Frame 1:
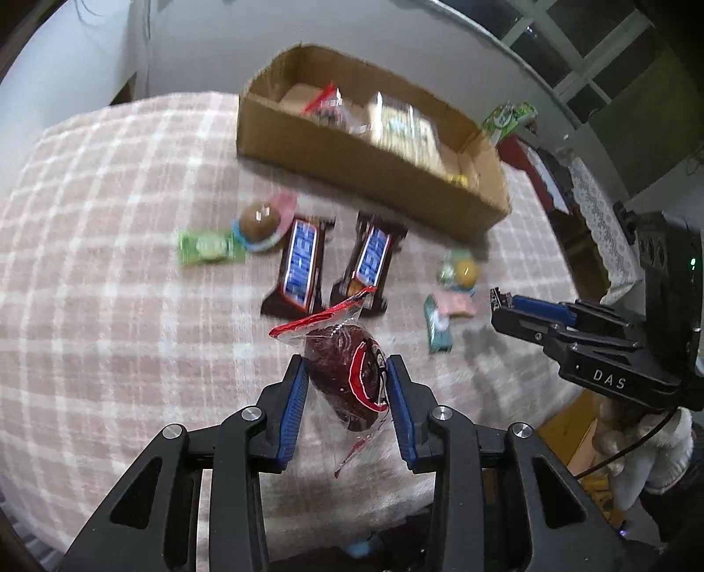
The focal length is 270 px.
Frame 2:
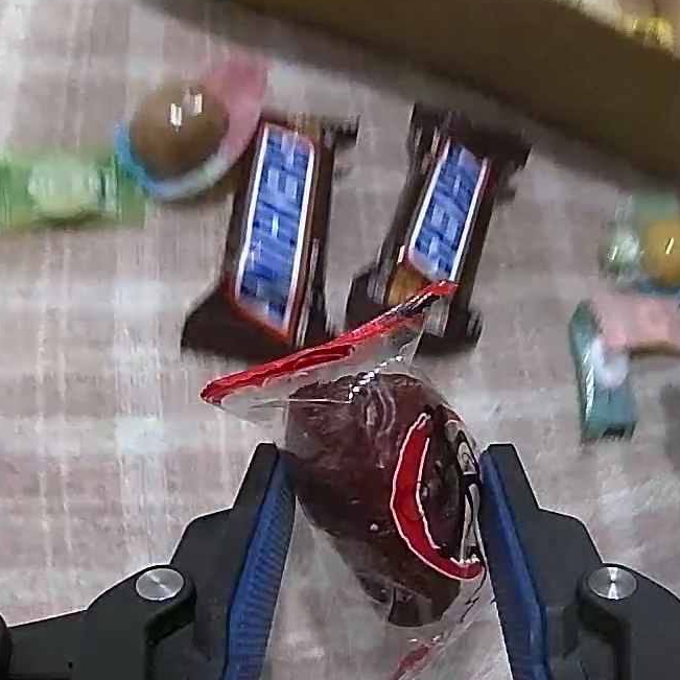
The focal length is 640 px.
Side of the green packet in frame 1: left.
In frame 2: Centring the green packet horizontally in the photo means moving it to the right.
